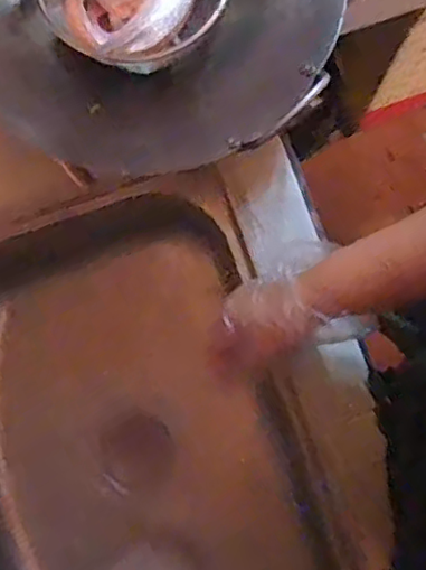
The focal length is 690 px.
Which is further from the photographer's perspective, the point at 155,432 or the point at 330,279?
the point at 155,432

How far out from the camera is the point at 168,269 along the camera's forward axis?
92.1 cm

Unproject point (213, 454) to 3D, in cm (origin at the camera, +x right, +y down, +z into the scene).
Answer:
(0.2, 20.3, 89.9)

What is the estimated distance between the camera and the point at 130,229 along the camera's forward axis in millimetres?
920

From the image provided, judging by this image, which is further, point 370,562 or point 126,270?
point 126,270

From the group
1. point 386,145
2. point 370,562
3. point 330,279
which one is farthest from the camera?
point 386,145

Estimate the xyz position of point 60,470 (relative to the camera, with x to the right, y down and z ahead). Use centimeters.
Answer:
(-18.0, 21.6, 89.2)

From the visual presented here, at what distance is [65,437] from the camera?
0.903 meters

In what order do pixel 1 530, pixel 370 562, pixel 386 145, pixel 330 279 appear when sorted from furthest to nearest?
pixel 386 145 → pixel 1 530 → pixel 370 562 → pixel 330 279

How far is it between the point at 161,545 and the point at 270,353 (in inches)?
14.90

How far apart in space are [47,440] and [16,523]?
0.303 feet

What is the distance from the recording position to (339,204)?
1.453 m

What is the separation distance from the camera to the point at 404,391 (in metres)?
0.499

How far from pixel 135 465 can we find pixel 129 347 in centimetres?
14.1

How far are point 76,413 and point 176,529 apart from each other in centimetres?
18.2

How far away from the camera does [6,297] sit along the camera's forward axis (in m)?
0.907

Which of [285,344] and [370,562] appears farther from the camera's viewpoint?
[370,562]

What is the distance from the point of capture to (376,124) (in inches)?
54.16

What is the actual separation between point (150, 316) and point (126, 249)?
0.093 m

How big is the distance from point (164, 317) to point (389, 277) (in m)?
0.461

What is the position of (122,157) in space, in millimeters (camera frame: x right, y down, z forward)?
(-94, -133, 715)

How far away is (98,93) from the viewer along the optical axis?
2.274 ft

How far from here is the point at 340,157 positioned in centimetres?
140.4
